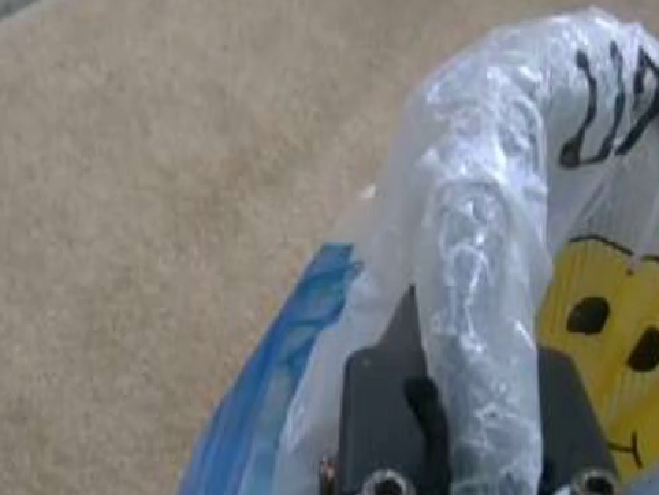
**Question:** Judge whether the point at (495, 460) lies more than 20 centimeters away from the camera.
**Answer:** nope

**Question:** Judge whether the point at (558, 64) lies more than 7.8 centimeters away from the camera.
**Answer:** yep

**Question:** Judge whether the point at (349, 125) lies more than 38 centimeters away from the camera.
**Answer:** yep

